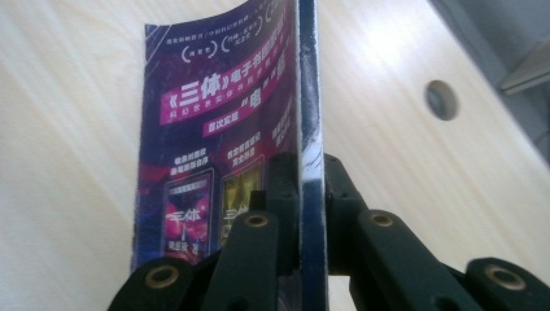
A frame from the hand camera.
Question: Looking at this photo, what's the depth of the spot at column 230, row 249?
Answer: 61 millimetres.

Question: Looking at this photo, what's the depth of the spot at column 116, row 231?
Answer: 190 millimetres.

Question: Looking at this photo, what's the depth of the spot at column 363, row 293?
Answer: 70 millimetres.

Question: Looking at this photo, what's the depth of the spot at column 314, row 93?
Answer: 84 millimetres.

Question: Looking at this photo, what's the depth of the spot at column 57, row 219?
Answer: 181 millimetres.

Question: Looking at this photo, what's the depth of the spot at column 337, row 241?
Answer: 78 millimetres.

